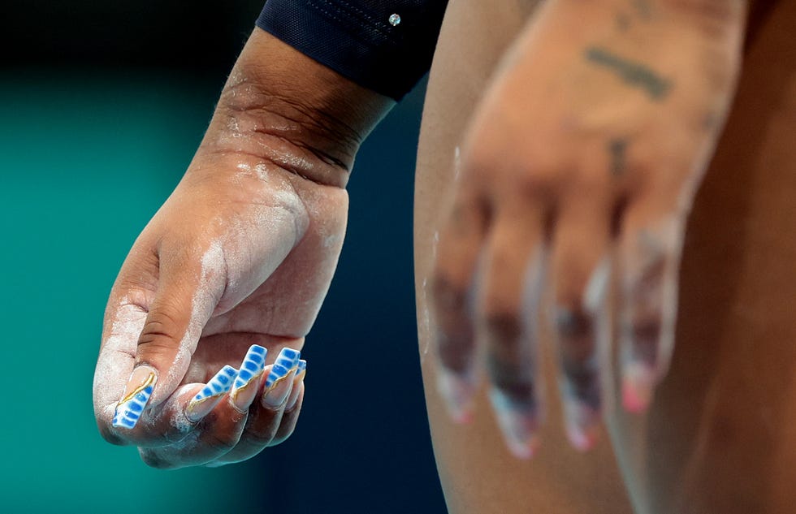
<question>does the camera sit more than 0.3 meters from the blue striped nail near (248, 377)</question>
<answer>Yep.</answer>
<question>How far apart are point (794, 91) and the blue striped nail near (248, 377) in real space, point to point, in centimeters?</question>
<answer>24.9 centimeters.</answer>
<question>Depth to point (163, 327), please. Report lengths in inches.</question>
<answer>20.4 inches.</answer>
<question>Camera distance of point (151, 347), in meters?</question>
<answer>0.515 meters.</answer>
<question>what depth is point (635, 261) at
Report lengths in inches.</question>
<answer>11.9 inches.</answer>
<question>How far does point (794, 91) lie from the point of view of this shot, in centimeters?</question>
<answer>34.7 centimeters.</answer>
